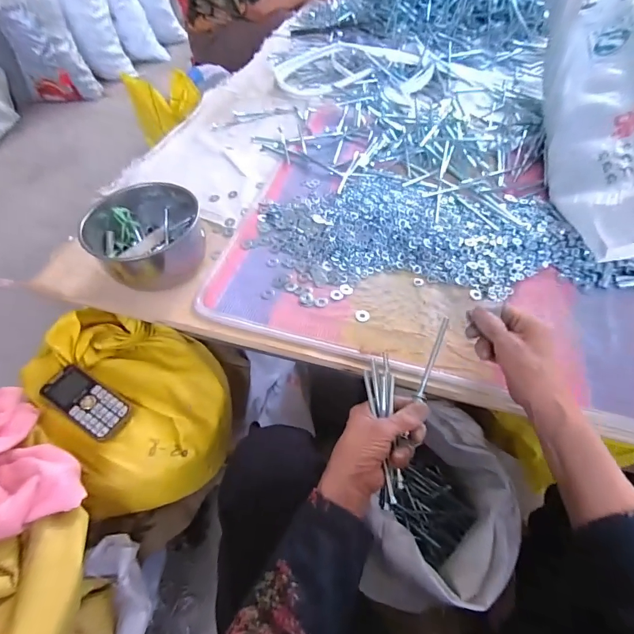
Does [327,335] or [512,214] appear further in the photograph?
[512,214]

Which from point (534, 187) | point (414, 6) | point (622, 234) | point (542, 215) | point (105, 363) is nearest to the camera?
point (622, 234)

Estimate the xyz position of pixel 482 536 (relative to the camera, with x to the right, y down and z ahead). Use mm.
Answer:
(226, 300, 502)

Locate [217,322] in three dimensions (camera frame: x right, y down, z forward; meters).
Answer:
(-0.141, 0.008, 0.516)

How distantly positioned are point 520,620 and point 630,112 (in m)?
0.71

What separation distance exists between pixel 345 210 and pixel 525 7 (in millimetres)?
950

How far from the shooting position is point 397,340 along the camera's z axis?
1.617ft

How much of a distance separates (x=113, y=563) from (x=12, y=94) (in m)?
2.64

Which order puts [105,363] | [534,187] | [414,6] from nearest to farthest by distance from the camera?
1. [105,363]
2. [534,187]
3. [414,6]

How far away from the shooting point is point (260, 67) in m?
1.04

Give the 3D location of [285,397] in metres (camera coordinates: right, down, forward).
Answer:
(-0.062, 0.159, 0.721)

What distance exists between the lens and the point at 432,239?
22.62 inches

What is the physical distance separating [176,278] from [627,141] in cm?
69.2

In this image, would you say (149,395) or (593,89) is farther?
(593,89)

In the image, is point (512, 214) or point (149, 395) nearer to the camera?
point (149, 395)

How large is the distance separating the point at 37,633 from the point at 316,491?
29.5cm

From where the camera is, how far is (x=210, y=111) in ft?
2.89

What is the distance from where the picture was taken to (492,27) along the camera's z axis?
1.05 m

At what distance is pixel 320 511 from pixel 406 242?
0.40 meters

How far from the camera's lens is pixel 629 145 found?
527mm

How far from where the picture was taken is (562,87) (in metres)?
0.65

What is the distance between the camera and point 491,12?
1040 mm

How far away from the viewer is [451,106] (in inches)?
33.39
